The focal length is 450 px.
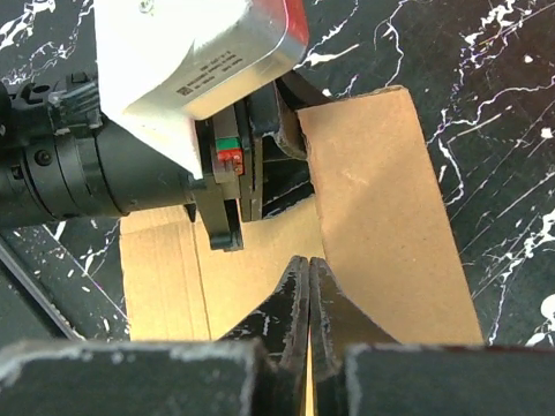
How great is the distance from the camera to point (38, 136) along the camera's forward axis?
0.165 meters

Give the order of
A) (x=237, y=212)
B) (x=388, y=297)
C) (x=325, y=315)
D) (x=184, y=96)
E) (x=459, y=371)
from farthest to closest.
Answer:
(x=237, y=212)
(x=388, y=297)
(x=184, y=96)
(x=325, y=315)
(x=459, y=371)

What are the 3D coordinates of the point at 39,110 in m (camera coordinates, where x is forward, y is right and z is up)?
(0.165, -0.083, 0.034)

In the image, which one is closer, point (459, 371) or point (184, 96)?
point (459, 371)

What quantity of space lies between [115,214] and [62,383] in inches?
6.27

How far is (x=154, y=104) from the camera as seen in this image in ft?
0.376

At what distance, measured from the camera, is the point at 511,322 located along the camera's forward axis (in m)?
0.239

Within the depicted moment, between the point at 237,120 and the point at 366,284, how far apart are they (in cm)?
7.5

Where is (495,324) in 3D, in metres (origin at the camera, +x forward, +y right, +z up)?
(0.240, 0.121, -0.065)

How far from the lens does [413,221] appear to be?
6.71 inches

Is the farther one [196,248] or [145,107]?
[196,248]

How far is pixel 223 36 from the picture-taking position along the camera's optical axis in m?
0.097

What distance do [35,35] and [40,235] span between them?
16.1 cm

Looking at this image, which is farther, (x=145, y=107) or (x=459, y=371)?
(x=145, y=107)

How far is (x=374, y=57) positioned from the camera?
0.291 meters

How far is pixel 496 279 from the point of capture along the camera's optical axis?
0.803ft

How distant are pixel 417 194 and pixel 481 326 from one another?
4.57 inches

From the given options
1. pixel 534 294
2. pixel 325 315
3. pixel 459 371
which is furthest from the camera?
pixel 534 294

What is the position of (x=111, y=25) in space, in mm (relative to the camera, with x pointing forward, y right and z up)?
(107, -38, 42)

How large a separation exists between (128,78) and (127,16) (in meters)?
0.014

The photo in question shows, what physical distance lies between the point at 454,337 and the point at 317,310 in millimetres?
85

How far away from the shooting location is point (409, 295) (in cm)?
16.4

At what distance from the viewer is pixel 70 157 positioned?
167 mm
